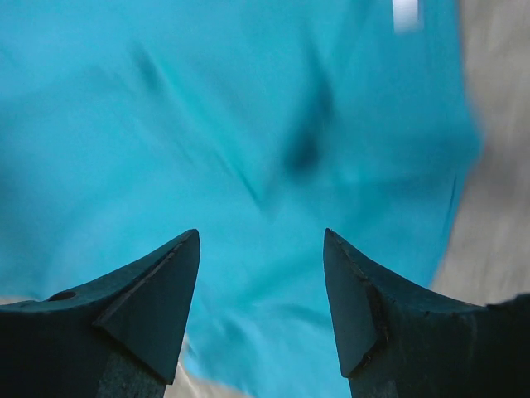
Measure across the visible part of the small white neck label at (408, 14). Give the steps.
Real size ≈ 1.2 cm
Edge pixels: (392, 16), (419, 14)
Size in pixels = √((419 − 392)² + (16 − 14)²) = 27 px
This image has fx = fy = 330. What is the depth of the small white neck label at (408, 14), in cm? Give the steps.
Depth = focal length × real size / size in pixels = 330 × 1.2 / 27 = 14.7 cm
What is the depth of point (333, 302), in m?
0.121
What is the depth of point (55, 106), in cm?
27.5
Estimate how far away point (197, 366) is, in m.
0.320
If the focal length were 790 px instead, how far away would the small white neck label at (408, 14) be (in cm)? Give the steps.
Depth = focal length × real size / size in pixels = 790 × 1.2 / 27 = 35.1 cm
